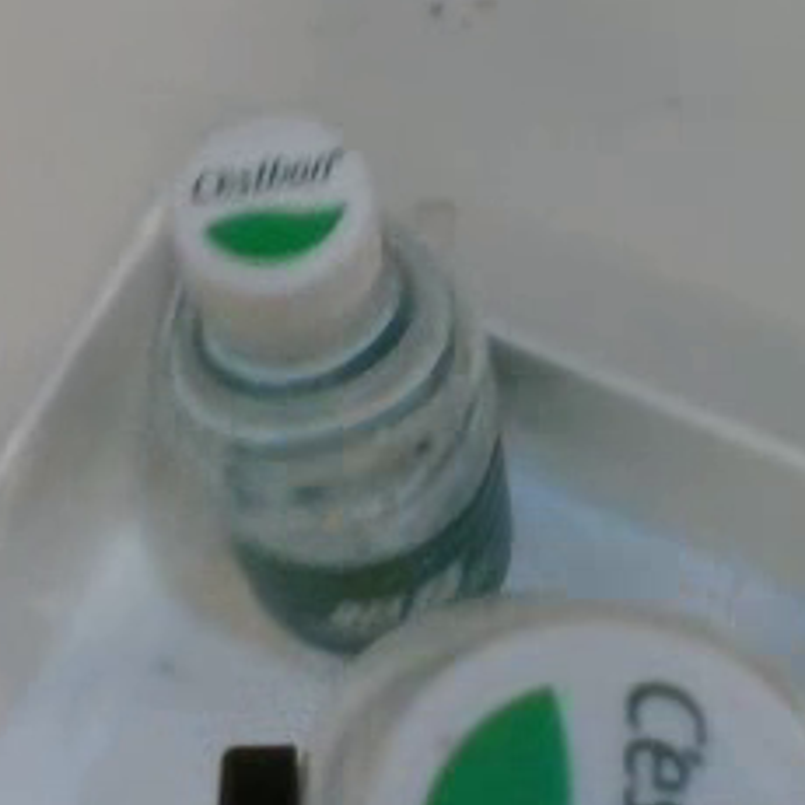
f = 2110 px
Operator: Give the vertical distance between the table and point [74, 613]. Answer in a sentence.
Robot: Point [74, 613] is 0.0 centimeters above the table.
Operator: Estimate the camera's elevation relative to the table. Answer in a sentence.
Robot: The camera is 46.9 centimeters above the table.
